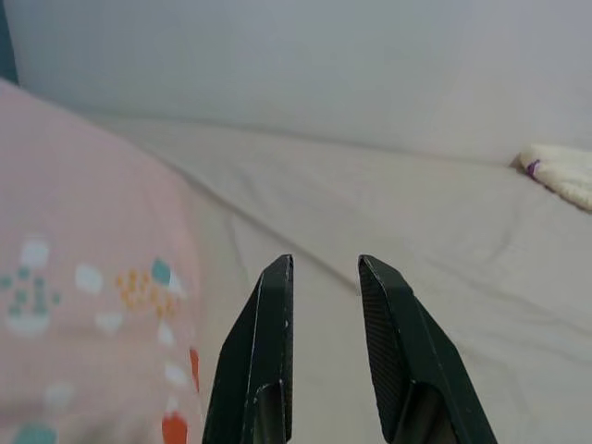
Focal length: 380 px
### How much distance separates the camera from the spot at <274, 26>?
About 78.2 cm.

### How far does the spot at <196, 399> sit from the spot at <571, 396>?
About 40.6 cm.

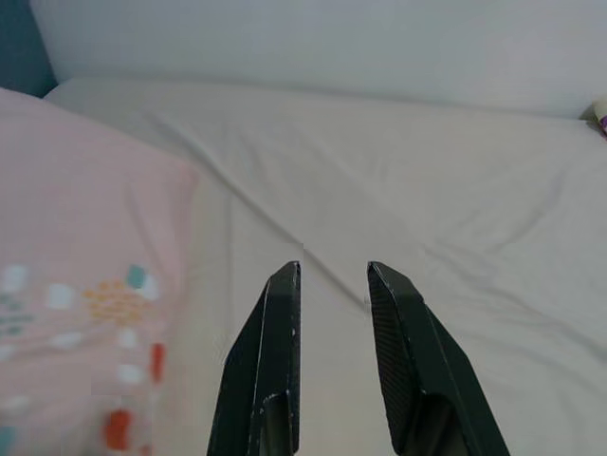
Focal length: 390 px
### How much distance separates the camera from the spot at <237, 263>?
About 51.0 cm.

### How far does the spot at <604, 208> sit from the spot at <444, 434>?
About 86.3 cm.

